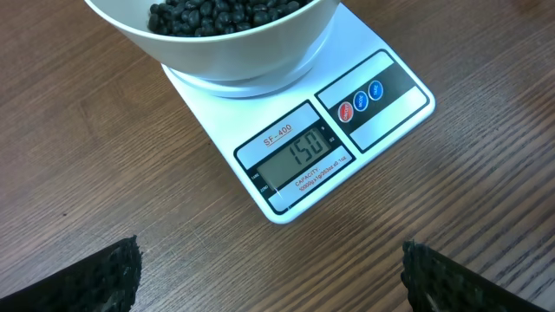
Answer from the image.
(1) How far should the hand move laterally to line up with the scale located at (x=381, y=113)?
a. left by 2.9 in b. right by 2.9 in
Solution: b
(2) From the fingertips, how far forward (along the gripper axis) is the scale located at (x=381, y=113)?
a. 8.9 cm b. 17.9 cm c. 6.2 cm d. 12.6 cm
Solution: d
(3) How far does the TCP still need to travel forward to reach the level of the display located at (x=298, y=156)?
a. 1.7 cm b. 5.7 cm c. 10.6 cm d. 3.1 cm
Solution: c
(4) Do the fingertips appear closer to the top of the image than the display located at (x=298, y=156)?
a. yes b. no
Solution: b
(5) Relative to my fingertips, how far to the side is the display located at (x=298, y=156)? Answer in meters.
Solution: right by 0.014 m
